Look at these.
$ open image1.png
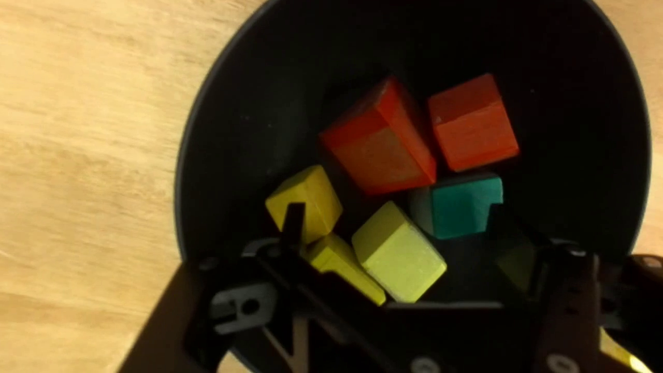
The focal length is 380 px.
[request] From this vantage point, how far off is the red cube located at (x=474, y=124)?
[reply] Approx. 14.6 cm
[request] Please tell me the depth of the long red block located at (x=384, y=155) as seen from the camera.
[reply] Approx. 15.3 cm
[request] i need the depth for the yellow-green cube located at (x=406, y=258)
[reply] Approx. 16.6 cm
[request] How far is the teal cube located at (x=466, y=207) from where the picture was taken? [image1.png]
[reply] Approx. 16.8 cm
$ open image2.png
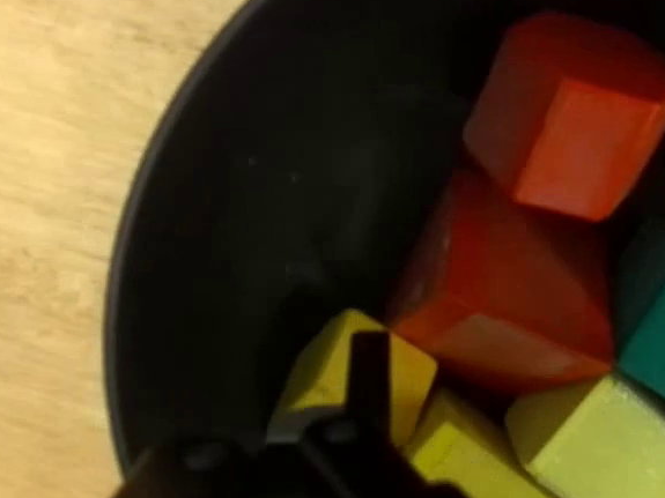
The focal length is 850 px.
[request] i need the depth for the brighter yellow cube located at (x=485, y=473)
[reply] Approx. 17.4 cm
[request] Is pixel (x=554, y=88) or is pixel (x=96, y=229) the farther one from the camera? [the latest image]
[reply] Pixel (x=96, y=229)
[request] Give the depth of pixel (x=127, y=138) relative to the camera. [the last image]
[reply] Approx. 19.9 cm
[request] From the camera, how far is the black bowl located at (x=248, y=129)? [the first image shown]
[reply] Approx. 15.1 cm
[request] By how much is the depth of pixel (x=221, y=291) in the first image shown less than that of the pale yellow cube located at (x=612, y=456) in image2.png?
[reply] 7.0 cm
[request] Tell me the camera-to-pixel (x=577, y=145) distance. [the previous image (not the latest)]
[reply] Approx. 16.1 cm
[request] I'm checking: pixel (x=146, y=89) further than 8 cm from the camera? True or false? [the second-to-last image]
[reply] True
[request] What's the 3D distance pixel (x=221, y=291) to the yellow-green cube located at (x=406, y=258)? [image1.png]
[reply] Approx. 9.0 cm
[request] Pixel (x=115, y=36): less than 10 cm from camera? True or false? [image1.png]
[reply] False
